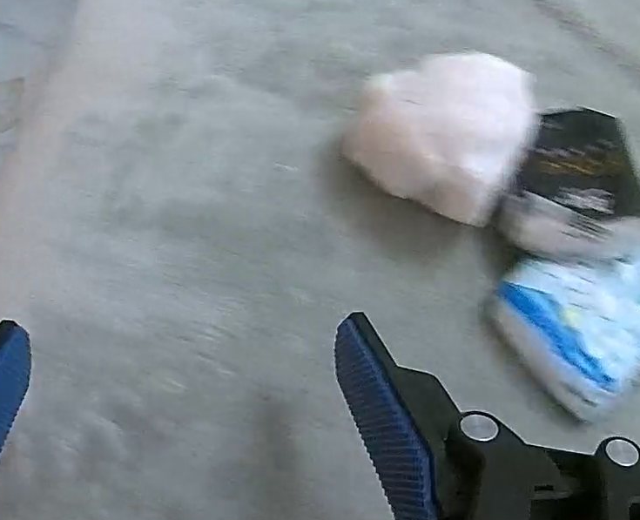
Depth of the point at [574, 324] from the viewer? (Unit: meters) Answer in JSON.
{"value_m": 0.161}

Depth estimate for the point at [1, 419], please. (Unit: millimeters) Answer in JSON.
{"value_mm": 84}

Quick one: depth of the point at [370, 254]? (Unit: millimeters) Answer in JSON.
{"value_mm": 180}

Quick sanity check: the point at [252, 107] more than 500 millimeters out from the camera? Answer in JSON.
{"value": false}

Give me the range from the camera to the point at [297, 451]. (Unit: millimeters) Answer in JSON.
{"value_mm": 144}

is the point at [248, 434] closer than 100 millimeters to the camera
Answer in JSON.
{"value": false}

